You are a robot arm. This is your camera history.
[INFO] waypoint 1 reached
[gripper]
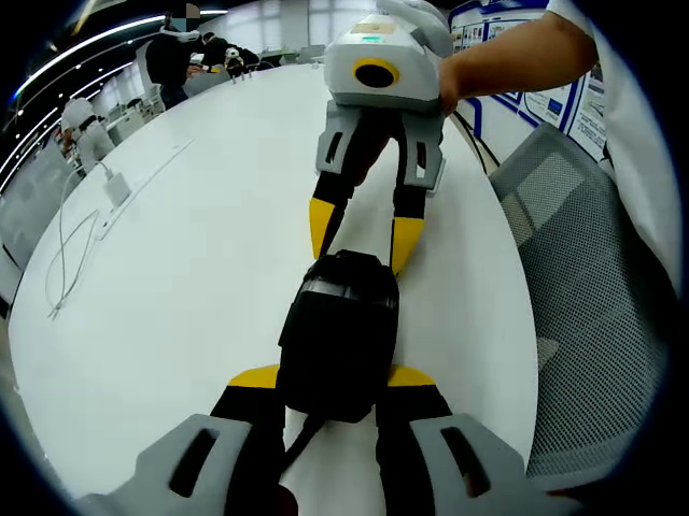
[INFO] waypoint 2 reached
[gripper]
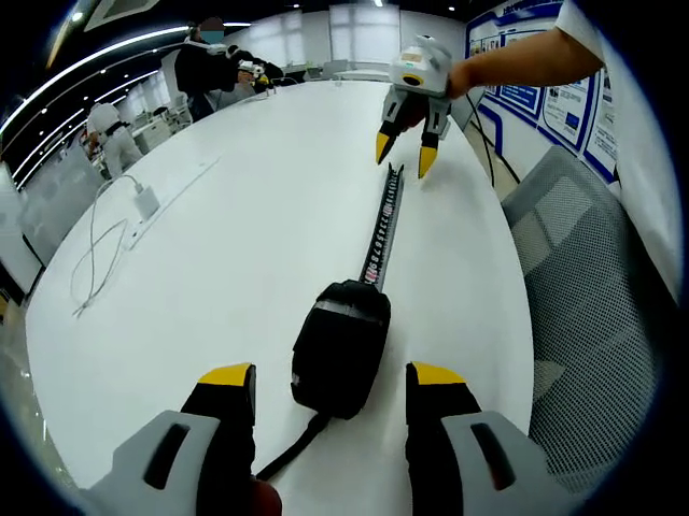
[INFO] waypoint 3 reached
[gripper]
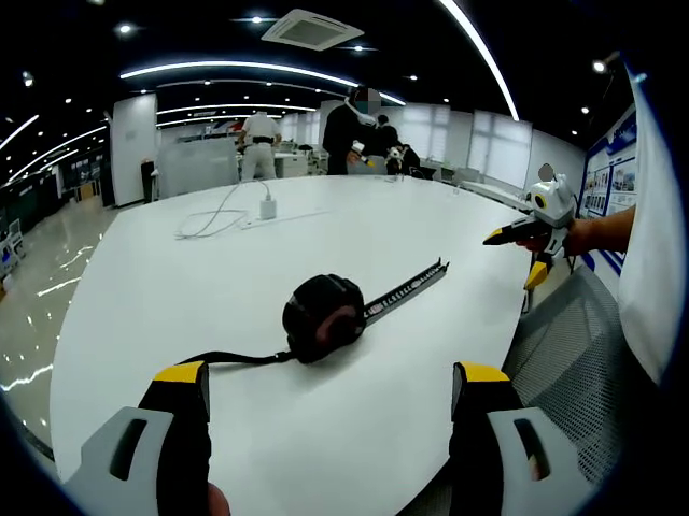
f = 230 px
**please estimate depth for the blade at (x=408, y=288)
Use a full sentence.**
Seen from the camera, the blade at (x=408, y=288) lies at a depth of 34.4 cm.

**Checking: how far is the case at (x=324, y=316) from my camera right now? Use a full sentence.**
Looking through the camera, the case at (x=324, y=316) is about 19.7 cm away.

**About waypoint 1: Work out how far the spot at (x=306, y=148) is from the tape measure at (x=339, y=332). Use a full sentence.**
Measured point to point, the spot at (x=306, y=148) and the tape measure at (x=339, y=332) are 30.9 cm apart.

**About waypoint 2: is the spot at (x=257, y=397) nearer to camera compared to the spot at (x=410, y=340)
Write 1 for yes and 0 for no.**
1

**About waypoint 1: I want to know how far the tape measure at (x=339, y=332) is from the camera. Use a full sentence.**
The range from the camera to the tape measure at (x=339, y=332) is 7.8 cm.

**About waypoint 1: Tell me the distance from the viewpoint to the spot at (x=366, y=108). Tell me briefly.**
The depth of the spot at (x=366, y=108) is 14.3 cm.

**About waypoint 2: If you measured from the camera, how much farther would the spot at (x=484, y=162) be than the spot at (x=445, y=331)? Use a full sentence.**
The additional distance from the camera to the spot at (x=484, y=162), beyond the spot at (x=445, y=331), is 181.6 cm.

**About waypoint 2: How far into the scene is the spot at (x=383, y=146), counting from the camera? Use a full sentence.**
The distance from the camera to the spot at (x=383, y=146) is 30.3 cm.

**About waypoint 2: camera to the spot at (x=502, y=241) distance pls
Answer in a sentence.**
The distance between the camera and the spot at (x=502, y=241) comes out to 25.1 cm.

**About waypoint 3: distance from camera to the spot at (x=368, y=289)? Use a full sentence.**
The picture puts the spot at (x=368, y=289) at a depth of 35.4 cm.

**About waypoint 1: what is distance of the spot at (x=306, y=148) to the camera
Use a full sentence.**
The distance from the camera to the spot at (x=306, y=148) is 31.3 cm.

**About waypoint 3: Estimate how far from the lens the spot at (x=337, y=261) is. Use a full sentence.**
Looking through the camera, the spot at (x=337, y=261) is about 42.2 cm away.

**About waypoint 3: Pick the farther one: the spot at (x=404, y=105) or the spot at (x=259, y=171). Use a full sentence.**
Between the spot at (x=259, y=171) and the spot at (x=404, y=105), the one that lies farther from the camera is the spot at (x=404, y=105).

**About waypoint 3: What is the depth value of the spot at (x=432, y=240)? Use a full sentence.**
The camera is separated from the spot at (x=432, y=240) by 56.5 cm.

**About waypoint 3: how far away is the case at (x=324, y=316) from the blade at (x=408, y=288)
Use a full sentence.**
The distance of the blade at (x=408, y=288) from the case at (x=324, y=316) is about 19.1 cm.

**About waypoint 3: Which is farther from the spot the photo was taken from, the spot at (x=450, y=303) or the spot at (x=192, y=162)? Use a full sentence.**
Of the pair the spot at (x=450, y=303) and the spot at (x=192, y=162), the one farther out is the spot at (x=192, y=162).

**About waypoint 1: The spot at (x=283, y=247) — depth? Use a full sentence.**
Measured from the camera, the spot at (x=283, y=247) is 20.3 cm away.

